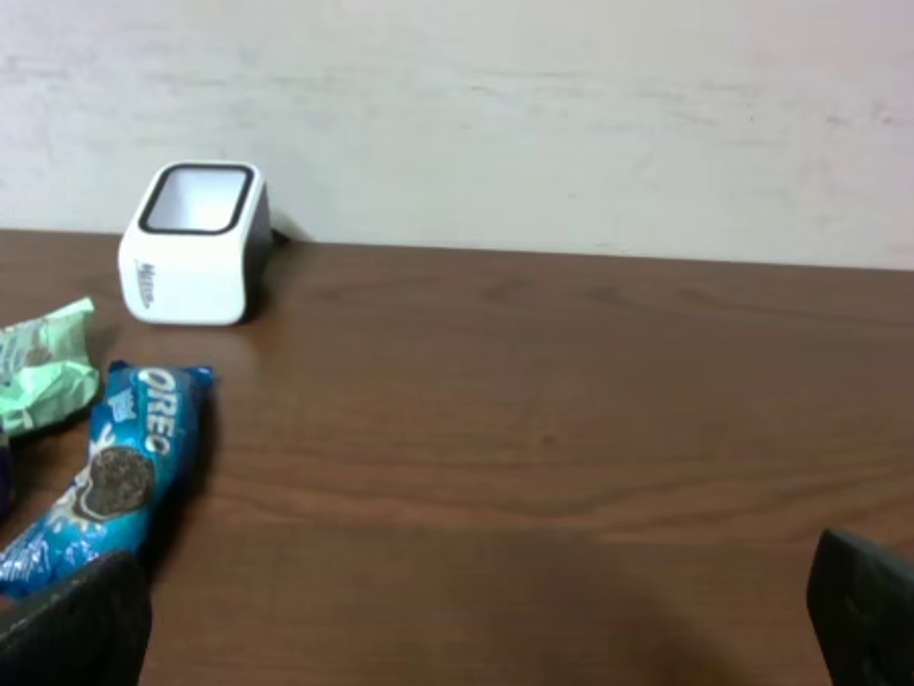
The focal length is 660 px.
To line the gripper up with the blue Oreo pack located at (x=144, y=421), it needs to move 15 cm to the left.
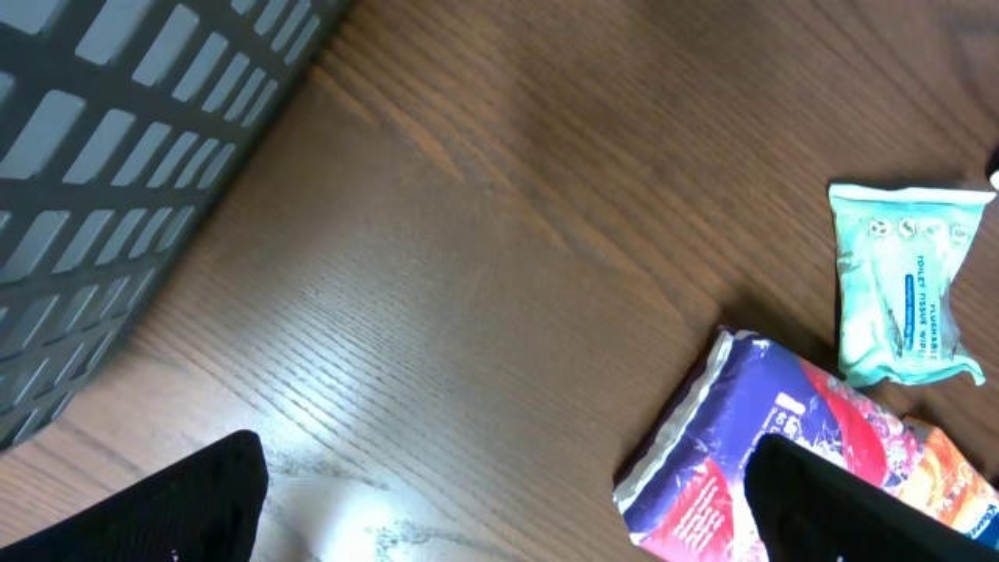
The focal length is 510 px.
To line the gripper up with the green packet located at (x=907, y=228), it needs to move 24 cm to the right.
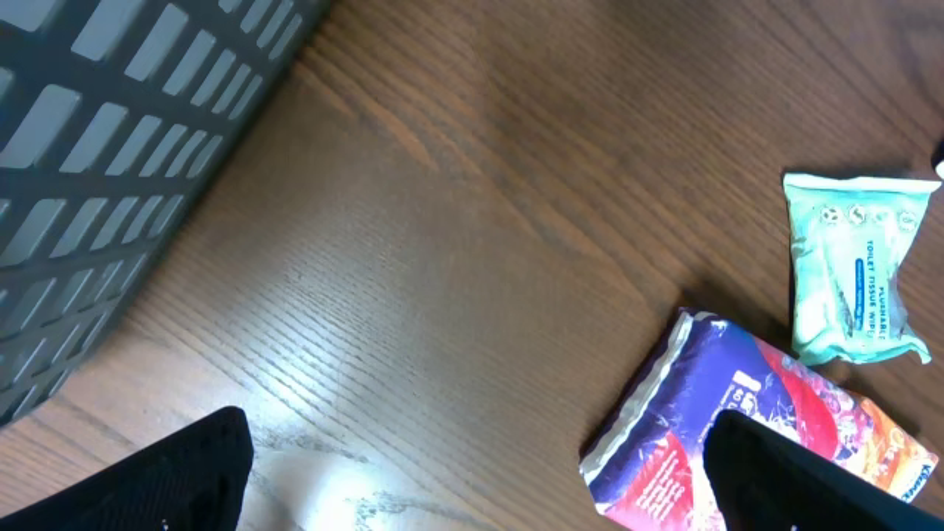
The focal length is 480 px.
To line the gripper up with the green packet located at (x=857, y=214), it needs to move 24 cm to the right.
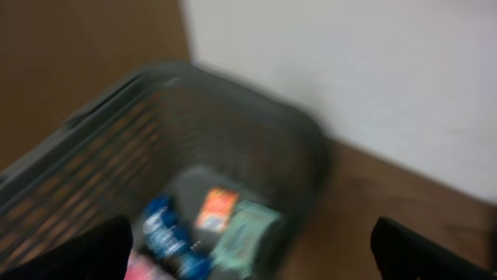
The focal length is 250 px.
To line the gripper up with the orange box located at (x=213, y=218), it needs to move 7 cm to the left.
